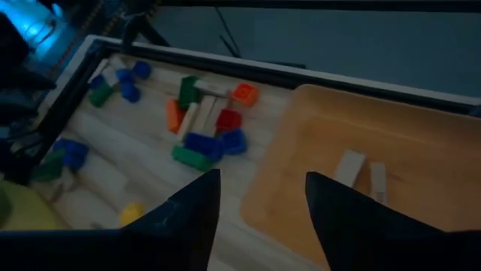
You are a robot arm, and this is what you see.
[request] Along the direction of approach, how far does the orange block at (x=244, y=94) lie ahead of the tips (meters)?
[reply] About 0.303 meters along the axis.
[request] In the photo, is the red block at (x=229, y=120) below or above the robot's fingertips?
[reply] In the photo, the red block at (x=229, y=120) is above the robot's fingertips.
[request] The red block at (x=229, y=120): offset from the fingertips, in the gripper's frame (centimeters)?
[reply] It's 3.3 centimeters to the left, 5.7 centimeters down and 28.1 centimeters forward in the gripper's frame.
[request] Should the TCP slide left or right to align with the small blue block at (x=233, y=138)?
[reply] My answer: left.
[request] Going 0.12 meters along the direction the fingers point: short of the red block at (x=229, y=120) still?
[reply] yep
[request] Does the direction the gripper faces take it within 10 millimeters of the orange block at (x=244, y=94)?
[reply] nope
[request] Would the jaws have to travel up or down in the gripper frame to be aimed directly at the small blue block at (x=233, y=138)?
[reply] Shift down.
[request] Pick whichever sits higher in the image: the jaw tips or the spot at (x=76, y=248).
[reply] In the image, the jaw tips appear higher than the spot at (x=76, y=248).
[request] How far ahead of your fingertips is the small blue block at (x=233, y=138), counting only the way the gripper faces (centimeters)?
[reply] Roughly 25.6 centimeters.
